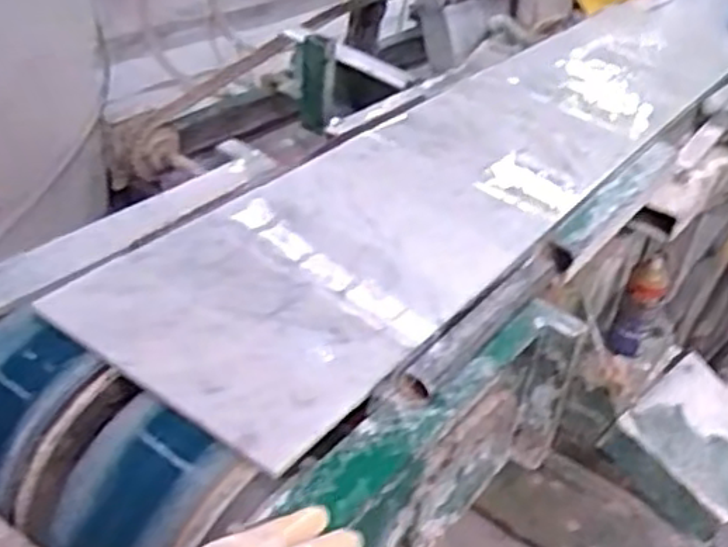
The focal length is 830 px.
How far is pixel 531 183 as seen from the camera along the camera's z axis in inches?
42.30

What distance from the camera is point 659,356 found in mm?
1384

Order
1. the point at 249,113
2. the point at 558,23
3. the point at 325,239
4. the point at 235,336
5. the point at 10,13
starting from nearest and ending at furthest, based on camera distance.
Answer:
the point at 235,336
the point at 325,239
the point at 10,13
the point at 558,23
the point at 249,113

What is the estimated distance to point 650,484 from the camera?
1.26 metres

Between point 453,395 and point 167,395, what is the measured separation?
0.27 meters

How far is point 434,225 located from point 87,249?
374 mm

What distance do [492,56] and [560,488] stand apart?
30.82 inches

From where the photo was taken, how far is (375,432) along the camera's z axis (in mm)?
773

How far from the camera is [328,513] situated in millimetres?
688

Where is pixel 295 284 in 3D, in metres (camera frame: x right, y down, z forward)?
(-0.068, 0.012, 0.865)

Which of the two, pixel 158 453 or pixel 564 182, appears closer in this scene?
pixel 158 453

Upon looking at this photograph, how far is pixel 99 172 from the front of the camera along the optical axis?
68.66 inches

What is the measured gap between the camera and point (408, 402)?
0.80 metres

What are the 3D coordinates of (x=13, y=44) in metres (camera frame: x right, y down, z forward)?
(-0.567, -0.375, 1.443)

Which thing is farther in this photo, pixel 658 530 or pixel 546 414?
pixel 658 530

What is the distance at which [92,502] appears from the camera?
0.73 meters

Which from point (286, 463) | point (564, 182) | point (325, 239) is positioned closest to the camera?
point (286, 463)

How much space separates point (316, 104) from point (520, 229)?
85.4 centimetres

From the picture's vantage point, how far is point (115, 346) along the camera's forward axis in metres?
0.78

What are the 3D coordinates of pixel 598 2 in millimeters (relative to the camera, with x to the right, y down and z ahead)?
(463, -537, 1588)

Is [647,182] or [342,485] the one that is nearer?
[342,485]

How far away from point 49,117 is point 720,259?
1289 mm

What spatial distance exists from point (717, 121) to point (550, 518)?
2.471 feet
